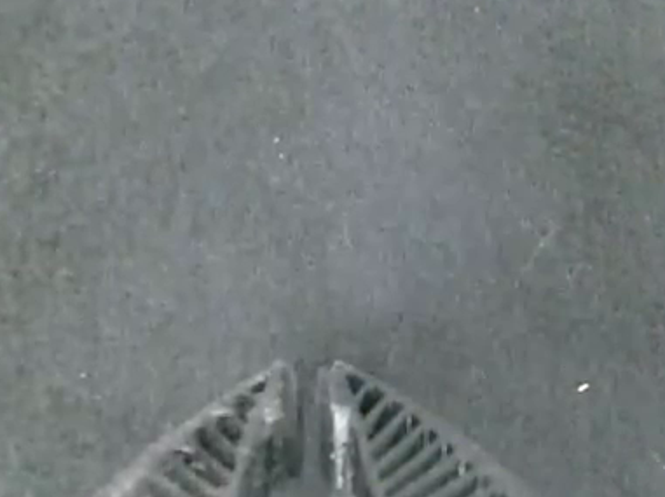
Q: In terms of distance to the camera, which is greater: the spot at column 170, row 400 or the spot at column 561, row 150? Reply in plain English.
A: Between the spot at column 561, row 150 and the spot at column 170, row 400, the one that lies farther from the camera is the spot at column 561, row 150.
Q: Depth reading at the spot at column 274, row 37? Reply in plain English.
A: The z-distance from the camera to the spot at column 274, row 37 is 16.2 cm.
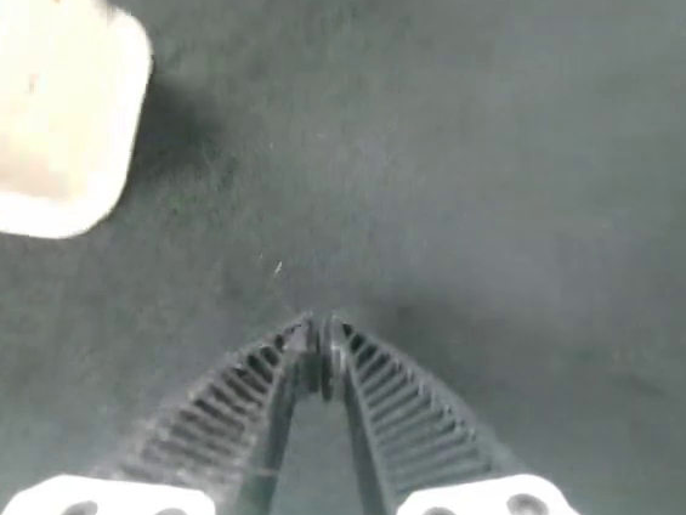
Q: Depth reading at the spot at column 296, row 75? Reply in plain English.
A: The z-distance from the camera to the spot at column 296, row 75 is 17.2 cm.
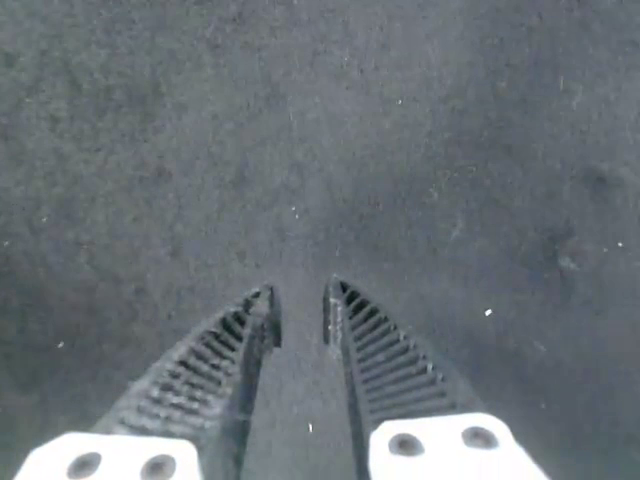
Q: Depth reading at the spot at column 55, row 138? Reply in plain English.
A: The z-distance from the camera to the spot at column 55, row 138 is 16.4 cm.
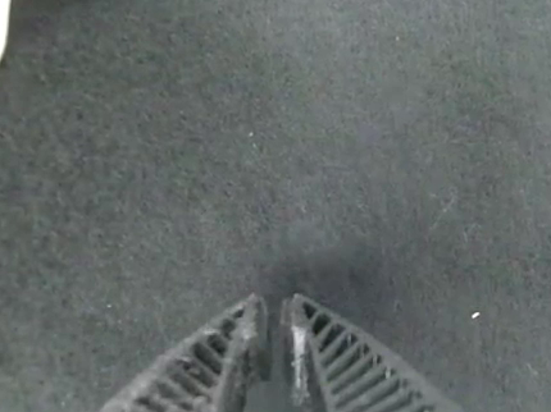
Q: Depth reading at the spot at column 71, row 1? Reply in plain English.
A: The z-distance from the camera to the spot at column 71, row 1 is 16.0 cm.
